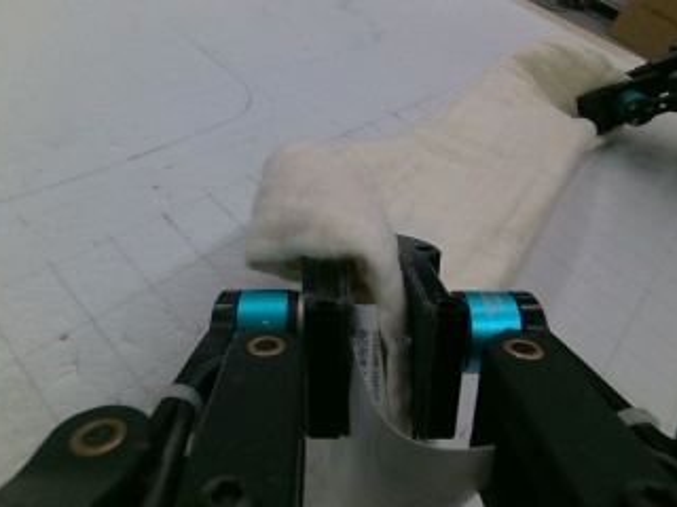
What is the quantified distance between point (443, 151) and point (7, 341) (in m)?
0.18

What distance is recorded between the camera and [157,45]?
23.3 cm

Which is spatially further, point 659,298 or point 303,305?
point 659,298

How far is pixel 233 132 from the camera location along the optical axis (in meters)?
0.20

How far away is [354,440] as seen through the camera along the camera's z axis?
3.15 inches

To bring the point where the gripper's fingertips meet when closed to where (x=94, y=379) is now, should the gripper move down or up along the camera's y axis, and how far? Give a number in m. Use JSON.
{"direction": "down", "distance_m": 0.026}

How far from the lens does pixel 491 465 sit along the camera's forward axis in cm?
6.7

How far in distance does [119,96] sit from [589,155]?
9.84 inches

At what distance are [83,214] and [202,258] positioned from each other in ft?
0.14

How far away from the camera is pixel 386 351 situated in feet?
0.30

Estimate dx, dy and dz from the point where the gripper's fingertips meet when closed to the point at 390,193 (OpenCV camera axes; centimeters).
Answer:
(1.6, -3.2, 7.7)

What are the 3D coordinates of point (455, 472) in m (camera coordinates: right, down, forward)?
(0.017, 0.032, 0.068)

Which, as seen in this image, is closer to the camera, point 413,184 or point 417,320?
point 417,320

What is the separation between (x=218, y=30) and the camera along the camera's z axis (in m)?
0.26

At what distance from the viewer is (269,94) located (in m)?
0.23

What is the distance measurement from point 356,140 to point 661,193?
0.17 metres

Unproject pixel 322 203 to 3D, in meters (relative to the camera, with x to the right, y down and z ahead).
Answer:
(-0.004, -0.012, 0.108)

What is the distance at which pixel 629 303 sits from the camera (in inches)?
7.53

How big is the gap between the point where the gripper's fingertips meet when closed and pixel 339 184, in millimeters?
28

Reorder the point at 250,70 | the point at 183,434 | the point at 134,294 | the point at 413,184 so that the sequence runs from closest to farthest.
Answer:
1. the point at 183,434
2. the point at 134,294
3. the point at 413,184
4. the point at 250,70

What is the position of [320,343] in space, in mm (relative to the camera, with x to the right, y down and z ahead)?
(-3, 16, 80)

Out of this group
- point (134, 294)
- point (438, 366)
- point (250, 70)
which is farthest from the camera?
point (250, 70)

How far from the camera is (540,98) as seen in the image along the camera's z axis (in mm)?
273

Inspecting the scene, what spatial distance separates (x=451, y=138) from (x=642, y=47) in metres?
3.02

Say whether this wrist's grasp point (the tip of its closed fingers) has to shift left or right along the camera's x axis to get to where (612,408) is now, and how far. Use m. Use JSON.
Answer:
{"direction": "right", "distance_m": 0.029}

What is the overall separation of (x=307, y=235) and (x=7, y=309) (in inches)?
3.61

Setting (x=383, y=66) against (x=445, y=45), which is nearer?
(x=383, y=66)
